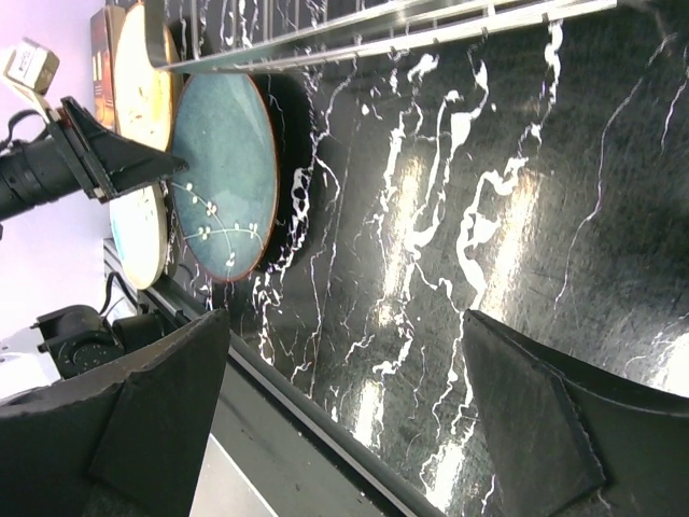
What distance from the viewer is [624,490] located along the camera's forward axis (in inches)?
2.53

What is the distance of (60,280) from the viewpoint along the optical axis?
78.7 cm

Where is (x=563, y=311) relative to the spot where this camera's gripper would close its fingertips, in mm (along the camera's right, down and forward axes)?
(115, 6, 71)

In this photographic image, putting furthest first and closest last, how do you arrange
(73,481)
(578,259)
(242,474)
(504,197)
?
(242,474), (504,197), (578,259), (73,481)

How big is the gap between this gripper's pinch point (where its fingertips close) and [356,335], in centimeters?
19.0

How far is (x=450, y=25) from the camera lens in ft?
0.807

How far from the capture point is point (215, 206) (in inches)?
18.19

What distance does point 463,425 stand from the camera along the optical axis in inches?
10.77

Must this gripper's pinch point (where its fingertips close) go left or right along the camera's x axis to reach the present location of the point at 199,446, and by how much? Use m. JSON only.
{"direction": "left", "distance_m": 0.041}

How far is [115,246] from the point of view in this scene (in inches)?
30.36

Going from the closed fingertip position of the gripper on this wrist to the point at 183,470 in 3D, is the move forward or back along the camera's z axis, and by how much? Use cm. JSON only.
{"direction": "back", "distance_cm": 4.1}

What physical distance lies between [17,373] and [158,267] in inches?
7.85

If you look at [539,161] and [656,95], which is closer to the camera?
[656,95]

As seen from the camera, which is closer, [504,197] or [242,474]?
[504,197]

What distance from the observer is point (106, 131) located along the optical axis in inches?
16.00

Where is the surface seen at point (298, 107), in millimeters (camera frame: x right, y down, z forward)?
(-42, -131, 352)

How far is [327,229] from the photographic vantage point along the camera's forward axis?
0.345 metres

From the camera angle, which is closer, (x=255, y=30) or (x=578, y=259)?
(x=578, y=259)

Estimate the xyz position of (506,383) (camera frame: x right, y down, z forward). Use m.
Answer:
(0.040, 0.031, 0.107)

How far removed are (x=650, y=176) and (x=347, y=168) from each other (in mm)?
195

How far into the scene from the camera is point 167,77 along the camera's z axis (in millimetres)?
503

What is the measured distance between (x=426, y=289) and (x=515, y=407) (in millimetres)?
181

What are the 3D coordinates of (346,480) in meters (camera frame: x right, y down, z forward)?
(-0.002, 0.190, 0.366)

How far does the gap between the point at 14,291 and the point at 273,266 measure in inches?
24.53

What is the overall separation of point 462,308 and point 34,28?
2.511 feet

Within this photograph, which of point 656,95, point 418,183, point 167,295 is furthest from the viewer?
point 167,295

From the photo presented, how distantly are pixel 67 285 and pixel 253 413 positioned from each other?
0.560 meters
